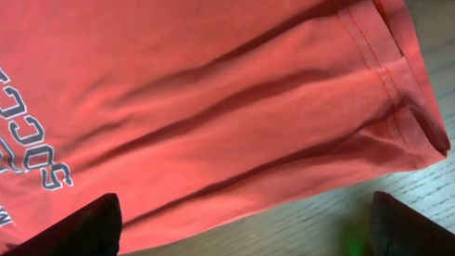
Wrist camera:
Question: Is my end effector aligned on the orange-red garment at <188, 76> inside 20 mm? Answer yes or no.
Answer: No.

Question: Robot self-check: advance 400 mm in gripper direction; still short of the orange-red garment at <188, 76>? Answer yes or no.
Answer: No.

